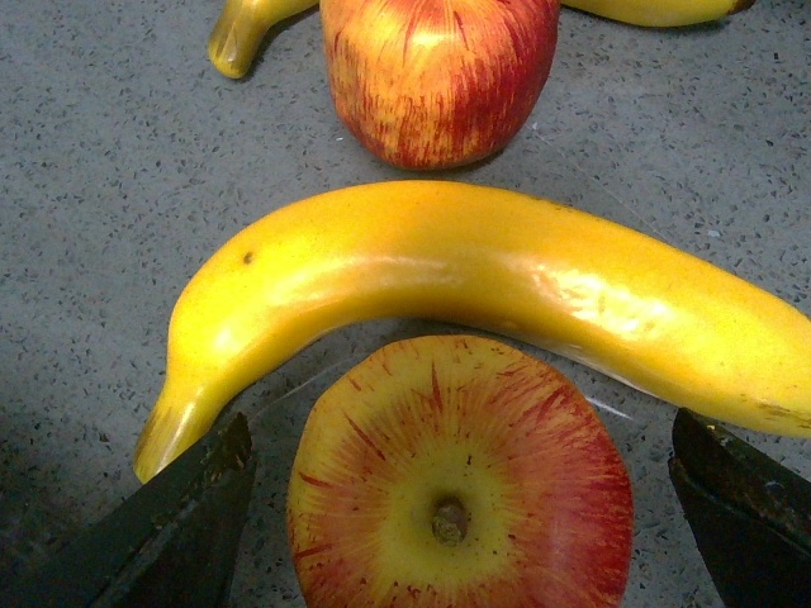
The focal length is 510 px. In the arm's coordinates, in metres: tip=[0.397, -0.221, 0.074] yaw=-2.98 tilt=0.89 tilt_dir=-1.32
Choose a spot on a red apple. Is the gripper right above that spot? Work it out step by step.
Red apple: at (461, 488)
Spot straight below the gripper: (449, 418)
Error right in the picture ≈ 0.003 m
Error up in the picture ≈ -0.014 m
Picture right, in the arm's axes = (cos(yaw), sin(yaw)) = (cos(-2.98), sin(-2.98)) = (-0.987, -0.161)
Picture up, in the arm's axes = (-sin(yaw), cos(yaw)) = (0.161, -0.987)
Move = error right × picture right + error up × picture up = 0.003 × (-0.987, -0.161) + (-0.014) × (0.161, -0.987) = (-0.005, 0.013) m
Goal = tip + move = (0.397, -0.221) + (-0.005, 0.013) = (0.392, -0.208) m
Length of the move = √((-0.005)² + 0.013²) = 0.014 m
Lined up (within 0.02 m)? 0.014 < 0.02, so yes
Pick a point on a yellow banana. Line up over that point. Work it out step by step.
Yellow banana: at (482, 272)
Spot straight below the gripper: (449, 418)
Error right in the picture ≈ 0.010 m
Error up in the picture ≈ 0.040 m
Picture right, in the arm's axes = (cos(yaw), sin(yaw)) = (cos(-2.98), sin(-2.98)) = (-0.987, -0.161)
Picture up, in the arm's axes = (-sin(yaw), cos(yaw)) = (0.161, -0.987)
Move = error right × picture right + error up × picture up = 0.010 × (-0.987, -0.161) + 0.040 × (0.161, -0.987) = (-0.003, -0.041) m
Goal = tip + move = (0.397, -0.221) + (-0.003, -0.041) = (0.394, -0.262) m
Length of the move = √((-0.003)² + (-0.041)²) = 0.041 m
Lined up before moving (within 0.02 m)? 0.041 ≥ 0.02, so no
